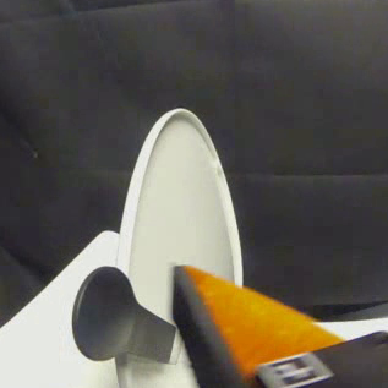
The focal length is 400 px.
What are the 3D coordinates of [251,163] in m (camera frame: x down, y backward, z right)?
(-0.066, -0.803, 0.117)

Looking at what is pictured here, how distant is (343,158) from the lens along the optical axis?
766 mm

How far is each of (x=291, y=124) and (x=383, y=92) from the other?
197 millimetres

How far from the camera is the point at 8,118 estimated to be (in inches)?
33.23

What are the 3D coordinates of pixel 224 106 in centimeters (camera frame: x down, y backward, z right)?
(-18.8, -75.0, 6.2)

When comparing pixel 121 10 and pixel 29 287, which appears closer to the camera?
pixel 121 10

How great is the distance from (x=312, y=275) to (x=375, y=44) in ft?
1.917

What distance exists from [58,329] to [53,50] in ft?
2.068

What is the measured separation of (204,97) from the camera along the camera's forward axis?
0.748 m

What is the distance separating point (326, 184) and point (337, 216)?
0.095 meters

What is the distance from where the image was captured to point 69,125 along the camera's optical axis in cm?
82.4

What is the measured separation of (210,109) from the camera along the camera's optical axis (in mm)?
759

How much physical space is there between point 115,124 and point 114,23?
0.237 metres

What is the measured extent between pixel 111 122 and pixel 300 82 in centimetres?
39.1

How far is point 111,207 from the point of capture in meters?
0.917

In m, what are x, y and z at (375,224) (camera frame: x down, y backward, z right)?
(0.095, -0.830, 0.404)

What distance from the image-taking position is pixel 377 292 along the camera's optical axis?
92.8 cm

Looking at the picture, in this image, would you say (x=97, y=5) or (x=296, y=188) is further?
(x=296, y=188)

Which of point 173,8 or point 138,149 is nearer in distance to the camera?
point 173,8

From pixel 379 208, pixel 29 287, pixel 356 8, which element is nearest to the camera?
pixel 356 8

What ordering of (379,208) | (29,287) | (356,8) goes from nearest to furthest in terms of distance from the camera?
(356,8) < (379,208) < (29,287)

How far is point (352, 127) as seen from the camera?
73.2 cm

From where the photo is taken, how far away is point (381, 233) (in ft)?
2.753
